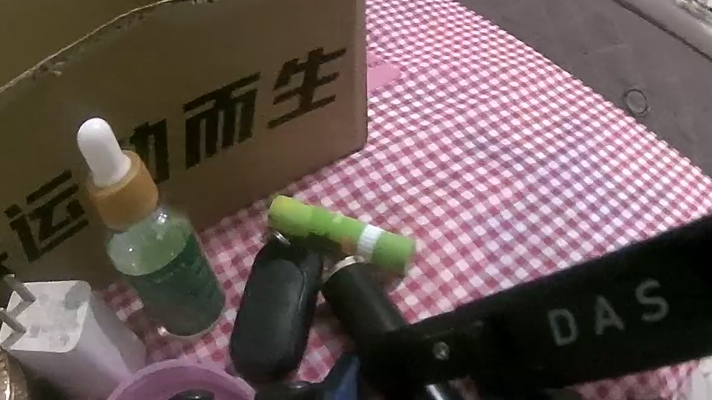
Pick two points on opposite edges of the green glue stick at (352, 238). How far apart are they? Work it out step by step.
True size ≈ 6.4 cm
Edges: (268, 209), (412, 260)
Size in pixels = √((412 − 268)² + (260 − 209)²) = 153 px
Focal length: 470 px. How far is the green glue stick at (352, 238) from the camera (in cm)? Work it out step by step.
Depth = focal length × true size / size in pixels = 470 × 6.4 / 153 = 19.7 cm
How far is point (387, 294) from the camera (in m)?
0.17
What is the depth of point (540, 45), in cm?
56.4
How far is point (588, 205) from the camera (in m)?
0.22
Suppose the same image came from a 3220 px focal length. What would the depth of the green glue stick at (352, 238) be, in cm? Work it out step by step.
Depth = focal length × true size / size in pixels = 3220 × 6.4 / 153 = 134.7 cm
